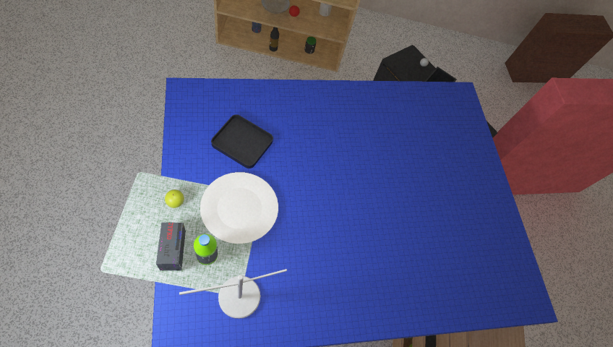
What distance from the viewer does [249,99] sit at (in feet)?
5.463

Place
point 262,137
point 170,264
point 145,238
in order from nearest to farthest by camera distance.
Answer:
point 170,264
point 145,238
point 262,137

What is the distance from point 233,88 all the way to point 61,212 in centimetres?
129.4

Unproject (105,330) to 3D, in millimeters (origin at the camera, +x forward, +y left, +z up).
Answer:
(2023, 968, -756)

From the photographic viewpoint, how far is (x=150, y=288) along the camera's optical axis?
2.142 metres

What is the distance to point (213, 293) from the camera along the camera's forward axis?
1.306 meters

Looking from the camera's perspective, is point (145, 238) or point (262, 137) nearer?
point (145, 238)

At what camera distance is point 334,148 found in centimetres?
161.9

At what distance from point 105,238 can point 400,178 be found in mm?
1583

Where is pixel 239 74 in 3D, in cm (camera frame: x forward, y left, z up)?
(286.2, 45.5, 67.6)

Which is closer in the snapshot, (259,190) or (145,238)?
(145,238)

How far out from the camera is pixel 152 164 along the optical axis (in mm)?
2459

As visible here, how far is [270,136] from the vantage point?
159.0 cm

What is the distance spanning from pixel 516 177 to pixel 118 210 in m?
2.280

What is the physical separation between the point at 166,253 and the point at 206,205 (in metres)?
0.221

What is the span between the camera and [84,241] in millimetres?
2200

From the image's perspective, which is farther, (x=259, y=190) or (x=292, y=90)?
(x=292, y=90)

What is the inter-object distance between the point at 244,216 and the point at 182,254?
0.235 metres

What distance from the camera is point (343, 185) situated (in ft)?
5.087

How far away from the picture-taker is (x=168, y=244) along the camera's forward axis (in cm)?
127.5

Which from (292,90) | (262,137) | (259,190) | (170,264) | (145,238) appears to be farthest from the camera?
(292,90)

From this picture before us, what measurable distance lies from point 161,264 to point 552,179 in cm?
235.7

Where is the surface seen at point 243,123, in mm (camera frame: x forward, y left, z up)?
(1605, 238, 189)
